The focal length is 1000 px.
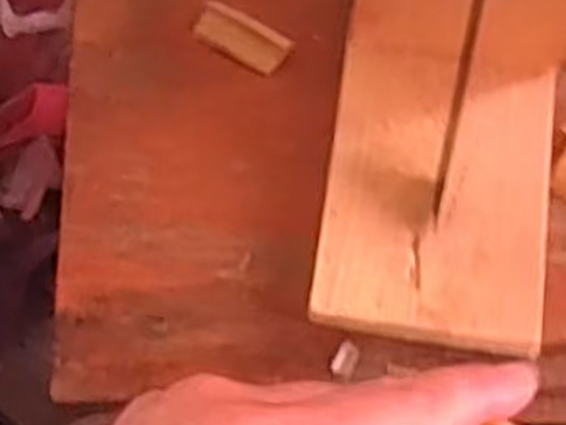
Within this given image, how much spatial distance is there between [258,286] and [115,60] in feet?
0.34

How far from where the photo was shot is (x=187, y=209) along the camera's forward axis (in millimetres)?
360

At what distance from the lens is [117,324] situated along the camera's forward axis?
34.5 cm

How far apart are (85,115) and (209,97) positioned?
47 mm

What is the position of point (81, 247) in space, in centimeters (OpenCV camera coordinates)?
(-7.2, 1.2, 35.5)

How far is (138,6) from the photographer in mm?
387

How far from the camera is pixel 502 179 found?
35.1 cm

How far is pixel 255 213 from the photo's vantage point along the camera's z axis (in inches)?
14.14

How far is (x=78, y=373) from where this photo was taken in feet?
1.11

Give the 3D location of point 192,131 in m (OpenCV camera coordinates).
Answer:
(-0.034, -0.030, 0.368)

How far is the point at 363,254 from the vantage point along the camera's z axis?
1.116 feet

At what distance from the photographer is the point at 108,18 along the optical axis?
38.4 centimetres

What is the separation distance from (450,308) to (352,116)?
75mm

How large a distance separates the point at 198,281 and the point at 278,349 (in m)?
0.04

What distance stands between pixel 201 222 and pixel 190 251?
0.037 ft

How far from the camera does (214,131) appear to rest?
0.37 m

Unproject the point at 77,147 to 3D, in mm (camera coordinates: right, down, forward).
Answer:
(-77, -24, 368)

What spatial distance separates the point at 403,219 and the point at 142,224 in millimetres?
92
